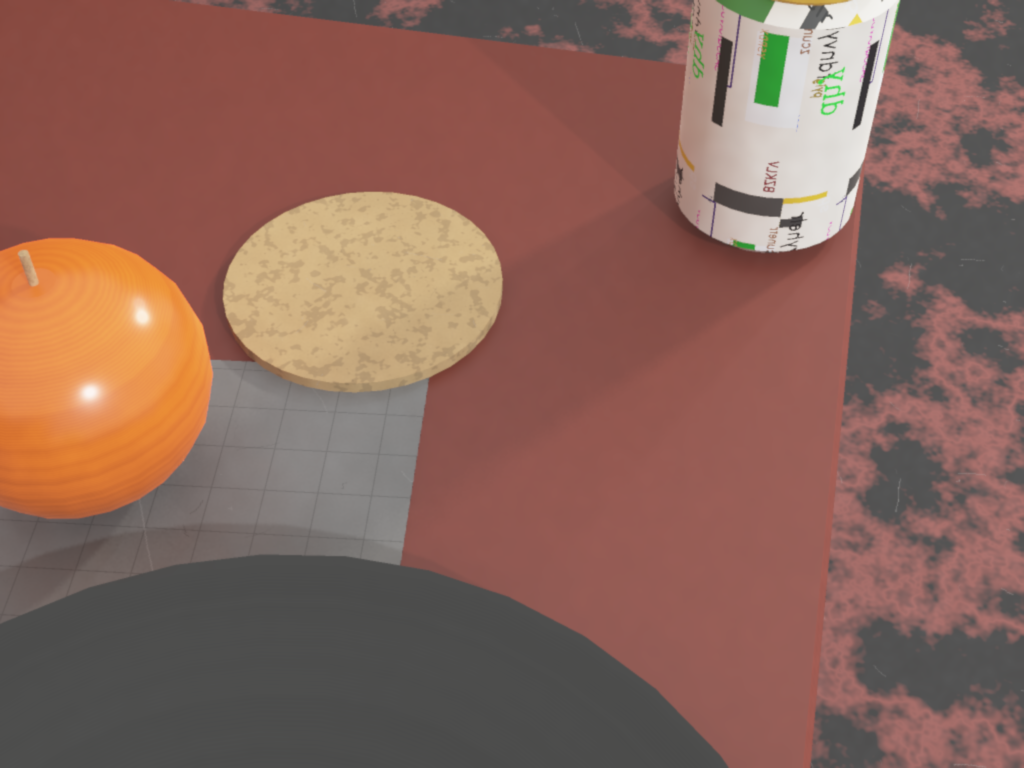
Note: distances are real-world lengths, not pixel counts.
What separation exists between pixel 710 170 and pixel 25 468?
228 mm

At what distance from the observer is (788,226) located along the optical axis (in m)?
0.450

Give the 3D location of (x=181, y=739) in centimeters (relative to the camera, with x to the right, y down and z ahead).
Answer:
(-8.0, 8.6, 33.6)

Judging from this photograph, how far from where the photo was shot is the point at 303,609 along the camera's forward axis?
34.8 centimetres

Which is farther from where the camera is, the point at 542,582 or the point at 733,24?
the point at 733,24

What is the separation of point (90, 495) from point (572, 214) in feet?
0.649

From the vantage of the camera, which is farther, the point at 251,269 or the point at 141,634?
the point at 251,269

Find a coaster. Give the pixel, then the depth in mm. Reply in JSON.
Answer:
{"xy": [363, 291], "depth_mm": 447}

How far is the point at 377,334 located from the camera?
0.434m

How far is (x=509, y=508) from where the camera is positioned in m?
0.394

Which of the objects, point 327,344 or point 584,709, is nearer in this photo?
point 584,709

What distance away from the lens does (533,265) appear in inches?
18.20

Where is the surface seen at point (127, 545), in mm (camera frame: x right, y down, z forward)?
(-107, 45, 385)

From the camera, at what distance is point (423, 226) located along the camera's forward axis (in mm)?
469

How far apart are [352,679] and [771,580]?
117 millimetres

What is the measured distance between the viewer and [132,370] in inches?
13.80

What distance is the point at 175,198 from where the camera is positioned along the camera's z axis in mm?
487
